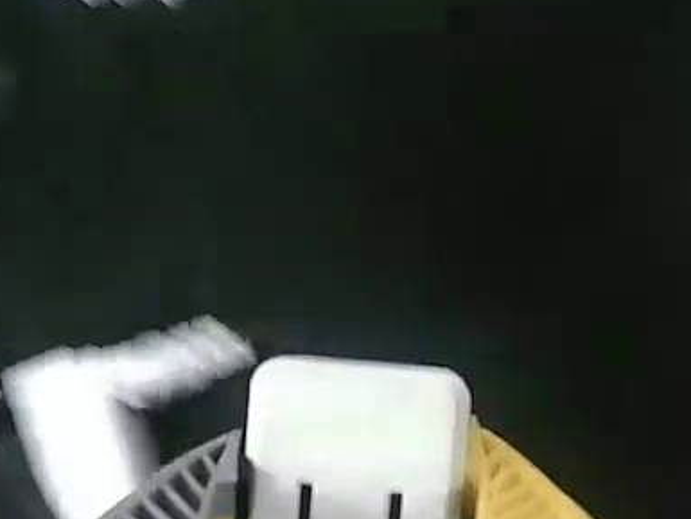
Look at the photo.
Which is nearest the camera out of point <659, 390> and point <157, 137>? point <659, 390>
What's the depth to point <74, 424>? 25.6 cm
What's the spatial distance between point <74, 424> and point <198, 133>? 10.2 cm
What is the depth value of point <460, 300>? 23.5 cm
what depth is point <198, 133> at 26.7 cm
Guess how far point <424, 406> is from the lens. 12.0 cm
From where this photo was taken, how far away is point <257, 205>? 25.6 cm
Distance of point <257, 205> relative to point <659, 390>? 12.9 cm
